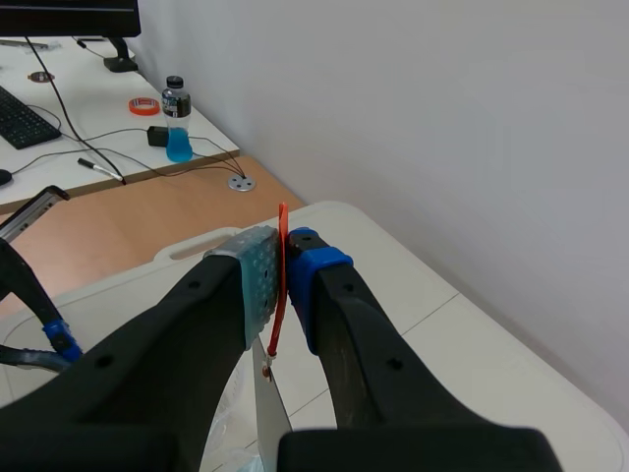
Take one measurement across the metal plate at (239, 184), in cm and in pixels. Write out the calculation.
True size ≈ 7.4 cm
Opposite edges: (228, 181), (255, 185)
Apparent size = √((255 - 228)² + (185 - 181)²) = 27 px
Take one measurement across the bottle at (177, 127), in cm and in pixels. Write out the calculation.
True size ≈ 22.4 cm
Opposite edges: (176, 76), (178, 161)
Apparent size = √((178 - 176)² + (161 - 76)²) = 85 px
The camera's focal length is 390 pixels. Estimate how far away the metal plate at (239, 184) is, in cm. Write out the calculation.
Distance = focal length × true size / apparent size = 390 × 7.4 / 27 = 106.9 cm
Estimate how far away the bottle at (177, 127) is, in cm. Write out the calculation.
Distance = focal length × true size / apparent size = 390 × 22.4 / 85 = 102.8 cm
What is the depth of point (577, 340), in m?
0.612
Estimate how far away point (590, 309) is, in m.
0.581
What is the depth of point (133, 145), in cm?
106.7
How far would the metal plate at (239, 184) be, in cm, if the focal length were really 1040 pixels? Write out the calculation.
Distance = focal length × true size / apparent size = 1040 × 7.4 / 27 = 285.0 cm
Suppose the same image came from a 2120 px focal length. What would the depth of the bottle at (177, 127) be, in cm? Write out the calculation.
Distance = focal length × true size / apparent size = 2120 × 22.4 / 85 = 558.7 cm
